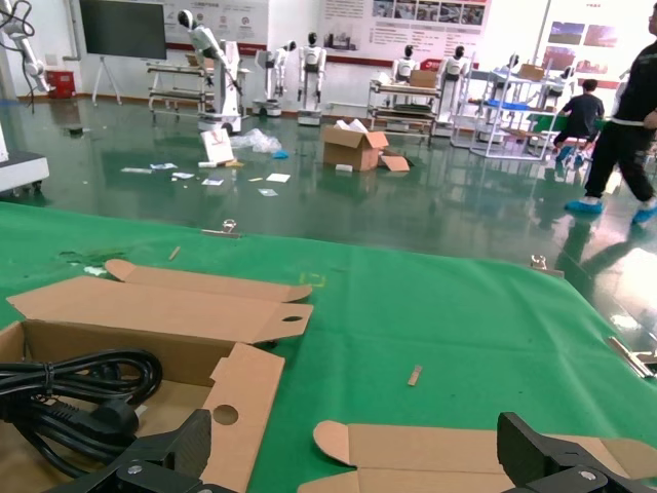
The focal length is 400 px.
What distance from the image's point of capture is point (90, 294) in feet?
1.61

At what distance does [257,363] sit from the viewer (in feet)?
1.20

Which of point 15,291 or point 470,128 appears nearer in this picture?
point 15,291

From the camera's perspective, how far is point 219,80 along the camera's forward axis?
4983 millimetres

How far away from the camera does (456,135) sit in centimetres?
554.6

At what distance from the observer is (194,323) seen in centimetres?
43.4

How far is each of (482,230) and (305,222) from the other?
1377 millimetres

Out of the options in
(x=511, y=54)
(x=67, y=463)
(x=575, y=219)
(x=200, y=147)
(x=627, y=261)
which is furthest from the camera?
(x=511, y=54)

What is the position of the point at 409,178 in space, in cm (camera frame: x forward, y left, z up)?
(420.7, -81.9, 74.2)

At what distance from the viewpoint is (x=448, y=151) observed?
5418 mm

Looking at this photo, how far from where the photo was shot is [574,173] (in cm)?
495.5

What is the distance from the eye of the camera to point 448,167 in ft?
15.36

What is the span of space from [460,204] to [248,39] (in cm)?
407.6

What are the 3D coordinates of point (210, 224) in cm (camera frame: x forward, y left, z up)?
(281.1, 83.6, 17.3)

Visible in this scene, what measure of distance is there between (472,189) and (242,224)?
2.42 meters

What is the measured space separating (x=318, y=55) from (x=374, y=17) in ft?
3.04

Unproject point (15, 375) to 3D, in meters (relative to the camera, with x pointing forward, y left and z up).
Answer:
(0.307, 0.243, -0.097)

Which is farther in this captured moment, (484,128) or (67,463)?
(484,128)

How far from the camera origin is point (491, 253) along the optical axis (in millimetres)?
2768

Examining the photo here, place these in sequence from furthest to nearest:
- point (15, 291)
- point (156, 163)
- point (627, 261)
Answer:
point (156, 163) → point (627, 261) → point (15, 291)

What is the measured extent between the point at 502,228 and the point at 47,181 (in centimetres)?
371.6

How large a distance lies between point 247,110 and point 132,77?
1.72 meters

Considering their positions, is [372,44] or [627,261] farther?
[372,44]
